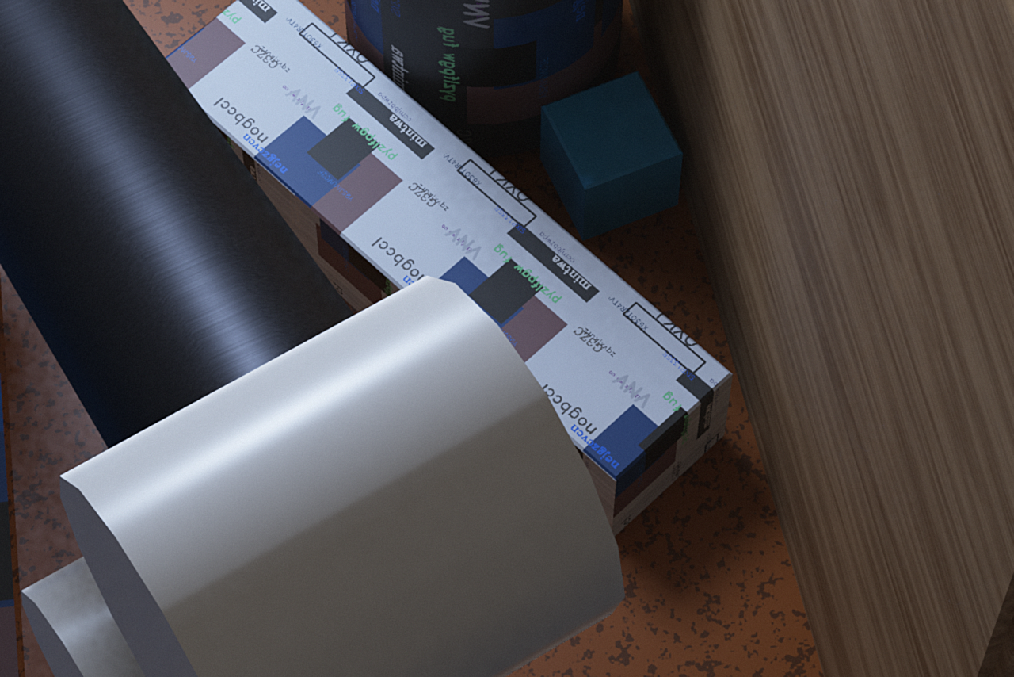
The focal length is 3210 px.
Which would the camera see as farther away: the cube at (610, 154) or the spot at pixel (428, 296)?
=> the cube at (610, 154)
The box at (459, 227) is less than 0.67 m from camera, true? Write 1 for yes and 0 for no.
=> 0
How much is the distance from the box at (459, 227) to the cube at (610, 154)?
=> 0.052 m
